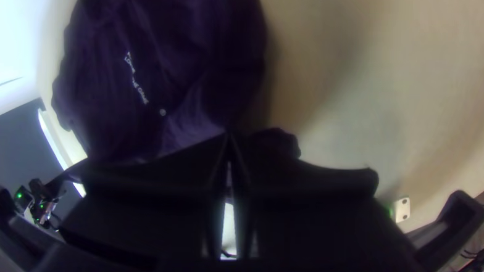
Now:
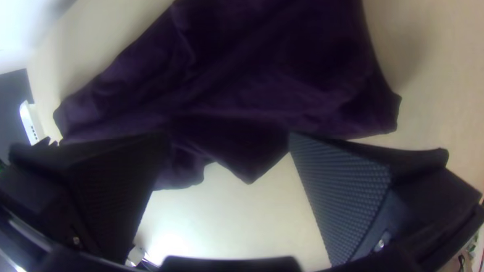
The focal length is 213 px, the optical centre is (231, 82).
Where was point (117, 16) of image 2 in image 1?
[67, 8]
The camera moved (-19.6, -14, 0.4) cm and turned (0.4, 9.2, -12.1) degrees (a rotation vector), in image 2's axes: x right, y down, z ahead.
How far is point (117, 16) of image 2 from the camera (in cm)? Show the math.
In image 1: (67, 8)
Lens distortion: too large to triangulate
Depth: about 28.4 cm
